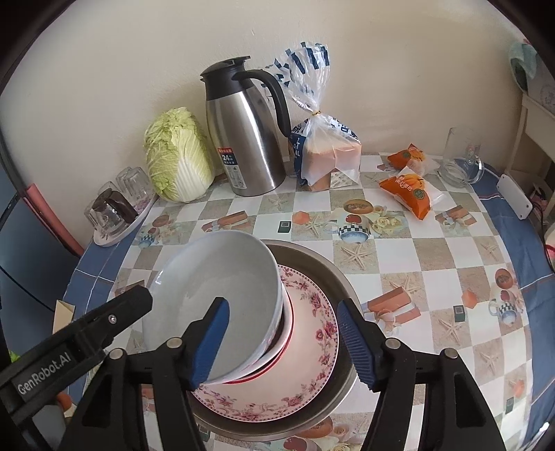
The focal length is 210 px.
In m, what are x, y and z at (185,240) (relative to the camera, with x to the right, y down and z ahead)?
(-0.189, -0.008, 0.389)

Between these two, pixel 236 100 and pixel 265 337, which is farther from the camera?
pixel 236 100

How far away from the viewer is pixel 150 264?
0.371 meters

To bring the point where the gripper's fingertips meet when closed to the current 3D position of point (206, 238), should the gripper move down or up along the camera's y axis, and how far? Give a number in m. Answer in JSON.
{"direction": "up", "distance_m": 0.041}

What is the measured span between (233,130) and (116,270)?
0.400m

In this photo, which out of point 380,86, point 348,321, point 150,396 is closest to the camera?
point 348,321

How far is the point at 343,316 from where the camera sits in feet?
0.334

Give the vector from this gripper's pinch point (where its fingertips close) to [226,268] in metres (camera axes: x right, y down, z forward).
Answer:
(-0.045, -0.017, 0.037)

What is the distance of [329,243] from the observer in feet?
1.059

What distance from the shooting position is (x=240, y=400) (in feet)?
0.572

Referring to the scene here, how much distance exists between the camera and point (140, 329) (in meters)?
0.285

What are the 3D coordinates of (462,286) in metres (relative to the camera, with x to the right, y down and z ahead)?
(0.268, 0.062, 0.225)

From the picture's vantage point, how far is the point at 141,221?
1.542ft

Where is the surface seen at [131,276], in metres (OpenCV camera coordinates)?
(-0.310, 0.067, 0.360)

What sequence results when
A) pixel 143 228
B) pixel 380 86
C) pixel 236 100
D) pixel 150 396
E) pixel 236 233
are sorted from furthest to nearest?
pixel 143 228, pixel 380 86, pixel 236 100, pixel 150 396, pixel 236 233

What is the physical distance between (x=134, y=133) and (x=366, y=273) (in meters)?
0.685

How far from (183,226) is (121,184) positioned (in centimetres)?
30.3

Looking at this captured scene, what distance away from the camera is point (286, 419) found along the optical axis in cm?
14.2

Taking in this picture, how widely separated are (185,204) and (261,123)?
264 millimetres

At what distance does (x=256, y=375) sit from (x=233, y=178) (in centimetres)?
36.2

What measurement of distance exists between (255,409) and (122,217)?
0.537 m

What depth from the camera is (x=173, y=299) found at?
0.159 m

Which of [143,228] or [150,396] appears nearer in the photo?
[150,396]

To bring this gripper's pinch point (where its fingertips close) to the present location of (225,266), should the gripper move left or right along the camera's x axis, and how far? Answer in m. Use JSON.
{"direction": "left", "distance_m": 0.046}

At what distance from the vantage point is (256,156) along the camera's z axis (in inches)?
14.46

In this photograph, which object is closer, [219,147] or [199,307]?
[199,307]

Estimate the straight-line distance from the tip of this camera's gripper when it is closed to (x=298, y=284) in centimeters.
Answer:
11.2
